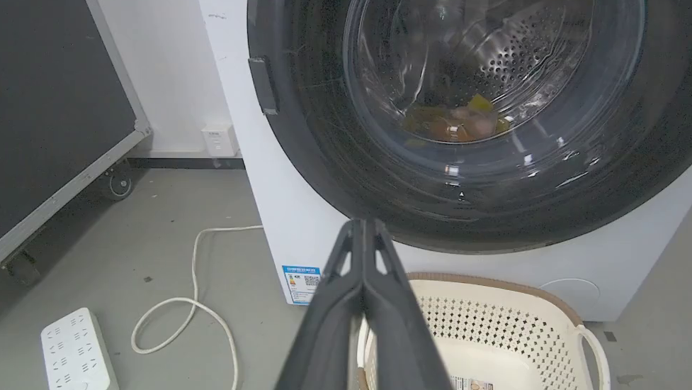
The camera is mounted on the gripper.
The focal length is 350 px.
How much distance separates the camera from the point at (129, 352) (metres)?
roughly 0.687 m
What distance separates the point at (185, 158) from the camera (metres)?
roughly 1.254 m
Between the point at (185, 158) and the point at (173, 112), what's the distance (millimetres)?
roughly 172 mm
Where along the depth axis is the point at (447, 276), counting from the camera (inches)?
roughly 21.9 in
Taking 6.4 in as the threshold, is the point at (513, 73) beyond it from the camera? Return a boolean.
true
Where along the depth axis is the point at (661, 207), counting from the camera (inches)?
roughly 16.8 in
